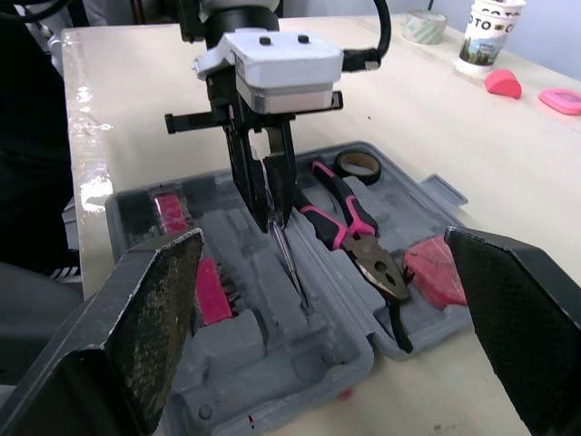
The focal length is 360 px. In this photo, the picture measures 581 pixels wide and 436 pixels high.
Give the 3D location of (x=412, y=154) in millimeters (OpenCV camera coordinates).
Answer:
(126, -64, 362)

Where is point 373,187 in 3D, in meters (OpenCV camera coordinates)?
(0.074, -0.026, 0.312)

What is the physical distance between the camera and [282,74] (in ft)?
0.511

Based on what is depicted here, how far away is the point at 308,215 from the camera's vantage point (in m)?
0.271

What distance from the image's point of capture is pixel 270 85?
0.515ft

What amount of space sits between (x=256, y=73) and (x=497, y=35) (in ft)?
1.742

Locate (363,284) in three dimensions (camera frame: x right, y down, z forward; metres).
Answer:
(0.048, 0.044, 0.229)

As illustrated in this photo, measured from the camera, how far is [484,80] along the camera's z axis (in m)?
0.518

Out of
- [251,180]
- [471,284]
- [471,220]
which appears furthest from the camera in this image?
[471,220]

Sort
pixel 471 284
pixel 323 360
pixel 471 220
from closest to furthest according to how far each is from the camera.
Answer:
pixel 471 284 → pixel 323 360 → pixel 471 220

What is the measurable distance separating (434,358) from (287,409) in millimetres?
93

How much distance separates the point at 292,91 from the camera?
0.534 feet

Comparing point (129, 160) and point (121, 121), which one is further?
point (121, 121)

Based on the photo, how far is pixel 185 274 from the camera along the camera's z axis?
0.284 ft

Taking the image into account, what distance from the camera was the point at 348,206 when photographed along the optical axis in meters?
0.278

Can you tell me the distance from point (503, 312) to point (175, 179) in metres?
0.259

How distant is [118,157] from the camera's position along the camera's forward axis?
0.342m

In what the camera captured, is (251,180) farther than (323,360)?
Yes

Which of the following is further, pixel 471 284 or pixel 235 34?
pixel 235 34

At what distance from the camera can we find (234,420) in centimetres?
16.4

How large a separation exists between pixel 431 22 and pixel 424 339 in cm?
61.9

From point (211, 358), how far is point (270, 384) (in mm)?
35
